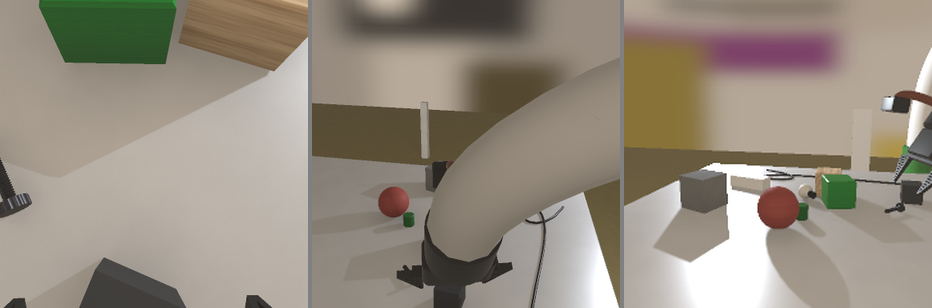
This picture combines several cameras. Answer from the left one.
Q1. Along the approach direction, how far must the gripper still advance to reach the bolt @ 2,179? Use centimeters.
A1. approximately 3.6 cm

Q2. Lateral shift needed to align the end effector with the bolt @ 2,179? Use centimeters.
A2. left: 5.4 cm

